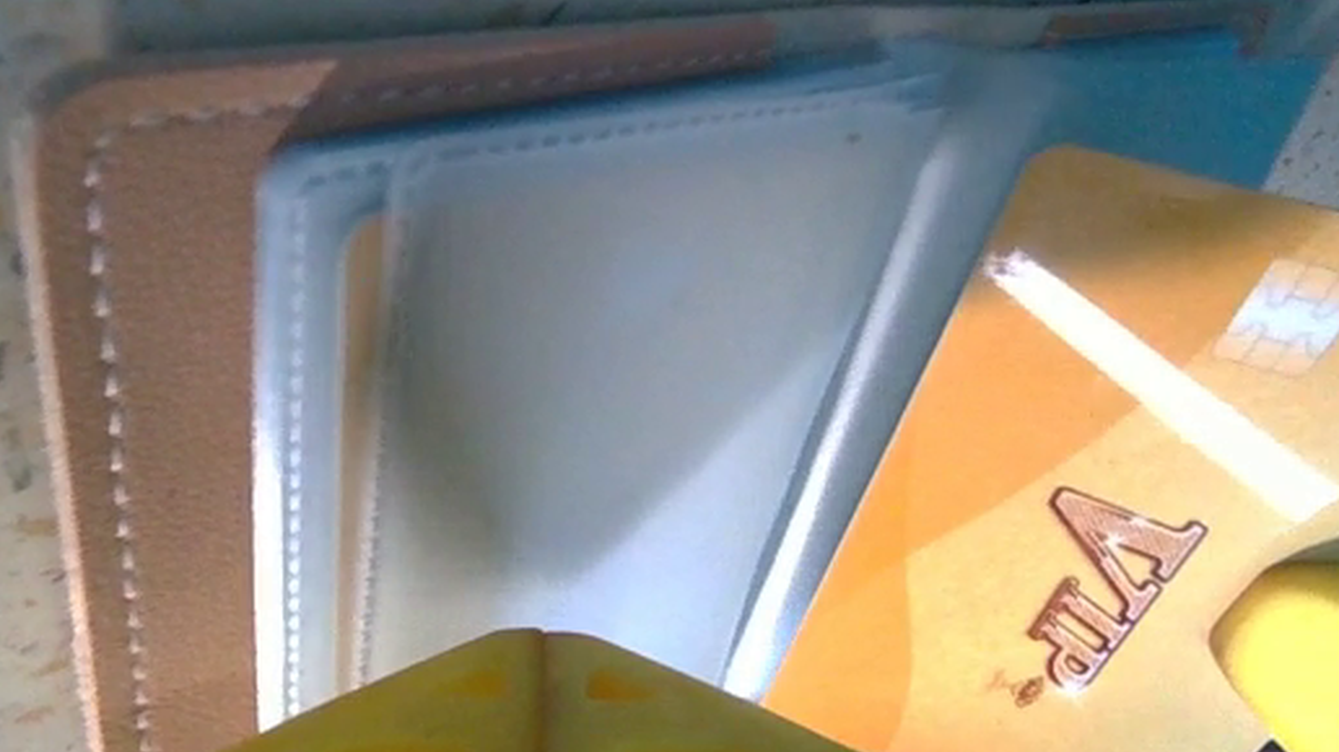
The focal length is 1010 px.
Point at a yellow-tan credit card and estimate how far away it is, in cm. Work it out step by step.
Position in the image: (1070, 478)
Opposite edges: (914, 396), (1283, 562)
Size in pixels = sqrt((1283 - 914)**2 + (562 - 396)**2) = 405 px
Real size ~ 4.2 cm
Depth = focal length * real size / size in pixels = 1010 * 4.2 / 405 = 10.5 cm
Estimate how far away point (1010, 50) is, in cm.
10.6
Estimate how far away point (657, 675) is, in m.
0.08
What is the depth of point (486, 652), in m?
0.08
